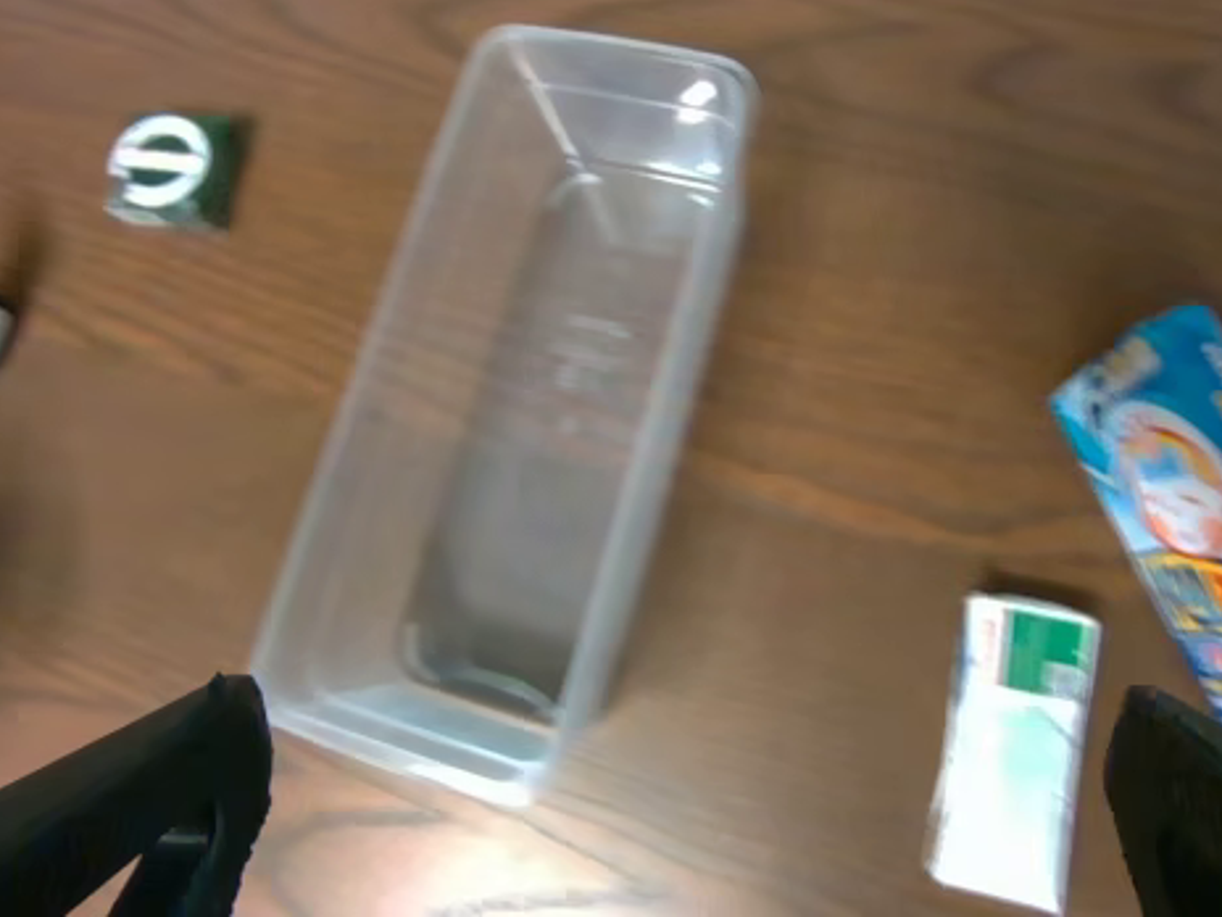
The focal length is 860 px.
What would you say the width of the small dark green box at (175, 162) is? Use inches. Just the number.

2.7

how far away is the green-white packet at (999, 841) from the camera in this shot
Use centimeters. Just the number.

35.0

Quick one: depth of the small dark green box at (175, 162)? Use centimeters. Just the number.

48.1

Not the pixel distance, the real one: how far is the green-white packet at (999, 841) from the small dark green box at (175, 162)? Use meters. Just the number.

0.545

